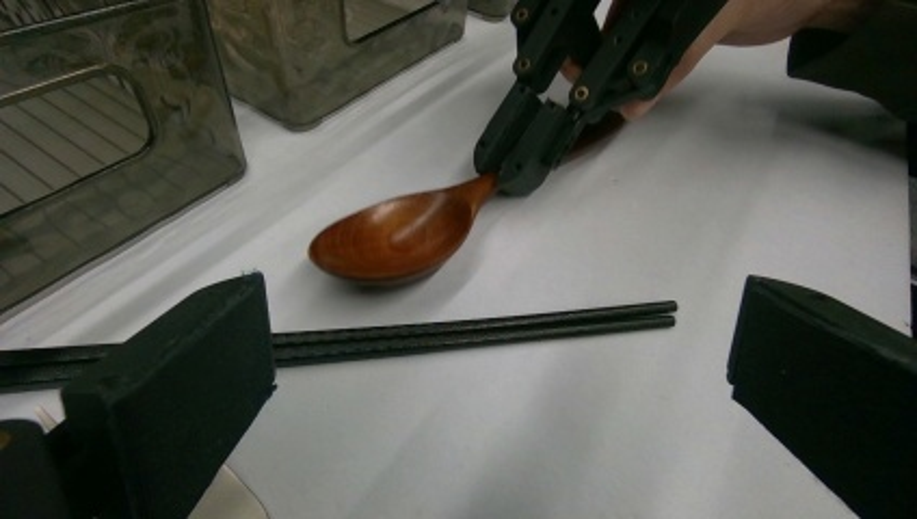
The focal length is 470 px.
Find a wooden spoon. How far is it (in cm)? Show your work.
Position in the image: (392, 243)
Edge pixels: (316, 263), (472, 220)
Apparent size = √((472 - 316)² + (263 - 220)²) = 162 px
Actual size ≈ 6.0 cm
Depth = focal length × actual size / apparent size = 470 × 6.0 / 162 = 17.4 cm
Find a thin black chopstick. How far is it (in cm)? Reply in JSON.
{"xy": [35, 368], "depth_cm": 14.2}
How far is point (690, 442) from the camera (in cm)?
14.9
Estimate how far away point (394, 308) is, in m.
0.170
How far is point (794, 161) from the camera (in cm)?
25.9
